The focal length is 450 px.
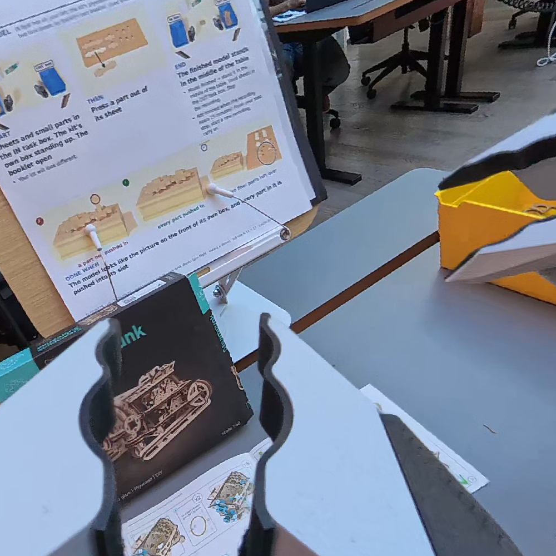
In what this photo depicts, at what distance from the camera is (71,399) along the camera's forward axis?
8.7 cm

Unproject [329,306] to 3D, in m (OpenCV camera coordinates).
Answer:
(0.062, 0.044, 0.616)

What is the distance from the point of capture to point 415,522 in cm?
7.0

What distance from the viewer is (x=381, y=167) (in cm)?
282.2

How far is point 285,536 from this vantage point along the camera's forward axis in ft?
0.21

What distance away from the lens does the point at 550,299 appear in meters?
0.56

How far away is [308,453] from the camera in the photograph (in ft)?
0.27

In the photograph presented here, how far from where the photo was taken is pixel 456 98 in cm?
344.6

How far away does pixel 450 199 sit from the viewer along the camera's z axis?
24.14 inches

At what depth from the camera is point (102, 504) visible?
64 mm
